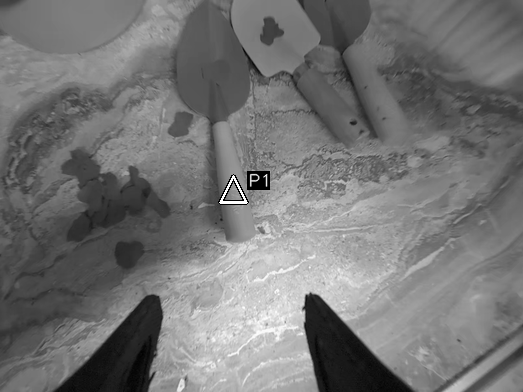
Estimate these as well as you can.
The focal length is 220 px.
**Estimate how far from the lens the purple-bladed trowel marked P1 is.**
18.3 centimetres

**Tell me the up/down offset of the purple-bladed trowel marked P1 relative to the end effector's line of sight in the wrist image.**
up 0.3 centimetres

